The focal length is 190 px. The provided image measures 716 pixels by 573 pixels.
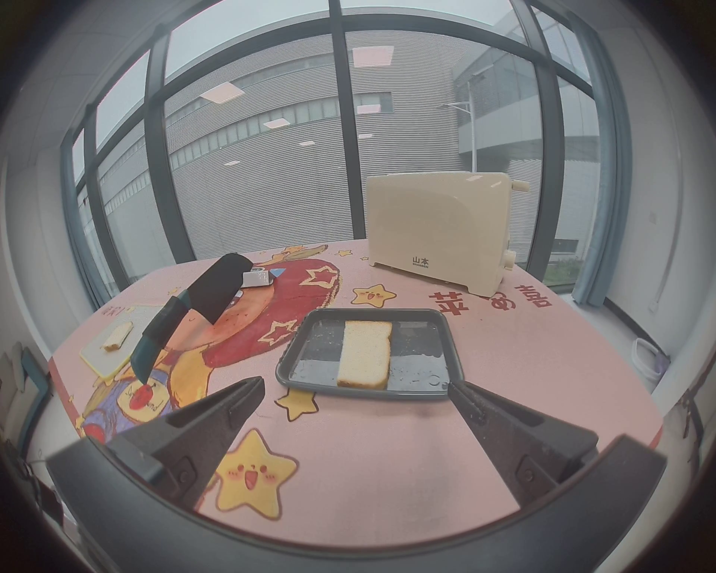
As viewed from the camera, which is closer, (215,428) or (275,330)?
(215,428)

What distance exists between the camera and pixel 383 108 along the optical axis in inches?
33.70

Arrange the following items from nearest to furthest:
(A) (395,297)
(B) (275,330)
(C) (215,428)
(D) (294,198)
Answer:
(C) (215,428) < (B) (275,330) < (A) (395,297) < (D) (294,198)

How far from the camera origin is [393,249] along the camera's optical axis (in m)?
0.320

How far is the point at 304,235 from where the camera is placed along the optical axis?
127.4 centimetres

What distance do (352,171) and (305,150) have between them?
1.194 ft

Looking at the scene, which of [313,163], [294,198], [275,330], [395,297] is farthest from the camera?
[294,198]

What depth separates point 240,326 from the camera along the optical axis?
240 millimetres

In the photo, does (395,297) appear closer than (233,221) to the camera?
Yes

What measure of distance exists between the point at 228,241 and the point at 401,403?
163.3 centimetres

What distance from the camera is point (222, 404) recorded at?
60mm

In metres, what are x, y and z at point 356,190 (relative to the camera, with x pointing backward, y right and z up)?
(-1.033, -0.004, 0.549)

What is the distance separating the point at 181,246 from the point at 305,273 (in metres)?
1.639

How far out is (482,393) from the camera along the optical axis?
72 mm

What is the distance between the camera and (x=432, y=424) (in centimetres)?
11.8

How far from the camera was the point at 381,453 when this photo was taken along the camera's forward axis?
10.5cm

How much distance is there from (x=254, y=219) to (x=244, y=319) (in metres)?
1.253

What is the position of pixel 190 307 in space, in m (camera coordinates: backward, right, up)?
(-0.208, -0.221, -0.026)

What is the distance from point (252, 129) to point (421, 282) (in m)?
1.424

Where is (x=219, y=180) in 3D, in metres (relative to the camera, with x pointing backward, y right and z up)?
(-1.100, -0.985, 0.760)

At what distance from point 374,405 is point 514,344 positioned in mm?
158

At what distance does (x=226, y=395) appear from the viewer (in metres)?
0.068

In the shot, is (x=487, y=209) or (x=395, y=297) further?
(x=395, y=297)
